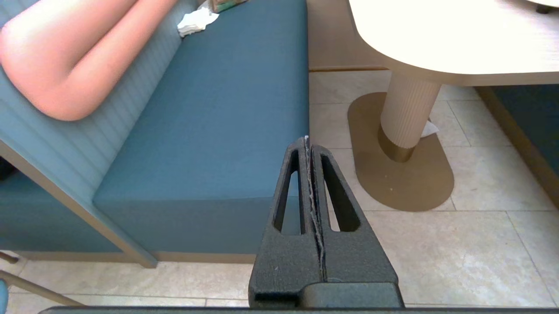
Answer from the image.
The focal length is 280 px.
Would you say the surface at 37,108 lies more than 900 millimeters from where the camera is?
No.
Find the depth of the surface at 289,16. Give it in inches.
44.8
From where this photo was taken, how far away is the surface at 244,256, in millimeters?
872
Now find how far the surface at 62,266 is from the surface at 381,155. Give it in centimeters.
125.9
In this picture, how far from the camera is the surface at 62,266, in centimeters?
98.9
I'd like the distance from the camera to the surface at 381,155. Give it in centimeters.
118.9
